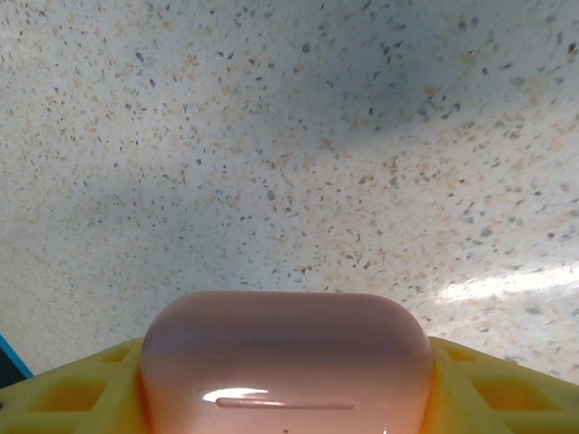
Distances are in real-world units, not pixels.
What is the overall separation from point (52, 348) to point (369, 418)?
41.9cm

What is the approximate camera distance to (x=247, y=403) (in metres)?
0.071

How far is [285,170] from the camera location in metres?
0.161

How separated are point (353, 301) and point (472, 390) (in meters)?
0.026

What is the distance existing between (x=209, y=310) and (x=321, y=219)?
0.094 metres

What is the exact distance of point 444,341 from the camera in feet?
0.287

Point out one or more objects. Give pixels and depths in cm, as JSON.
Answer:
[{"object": "case", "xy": [286, 365], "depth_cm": 7.0}]

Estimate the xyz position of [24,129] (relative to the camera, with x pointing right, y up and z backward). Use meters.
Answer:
(-0.164, 0.054, -0.233)

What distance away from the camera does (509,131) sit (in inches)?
4.63

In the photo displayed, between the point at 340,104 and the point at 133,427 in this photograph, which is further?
the point at 340,104

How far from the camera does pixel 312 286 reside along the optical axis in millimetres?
184

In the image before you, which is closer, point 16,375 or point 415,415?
point 415,415

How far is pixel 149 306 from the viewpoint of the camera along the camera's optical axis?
0.261 meters

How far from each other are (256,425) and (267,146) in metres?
0.110

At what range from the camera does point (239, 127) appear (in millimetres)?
161

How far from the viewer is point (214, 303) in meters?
0.078

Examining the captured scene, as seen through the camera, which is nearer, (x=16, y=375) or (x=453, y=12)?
(x=453, y=12)

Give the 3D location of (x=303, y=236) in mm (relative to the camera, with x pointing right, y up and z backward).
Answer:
(6, -9, -173)
